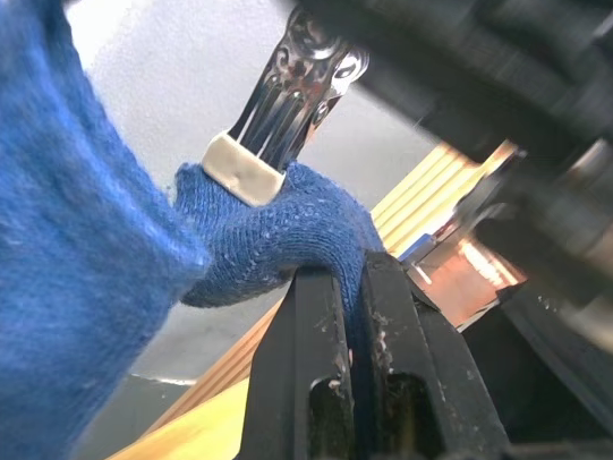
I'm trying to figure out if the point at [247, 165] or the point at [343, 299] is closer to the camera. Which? the point at [343, 299]
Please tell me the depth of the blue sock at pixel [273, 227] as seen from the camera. about 89 mm
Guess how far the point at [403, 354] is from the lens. about 65 mm
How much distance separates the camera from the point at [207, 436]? about 256 mm
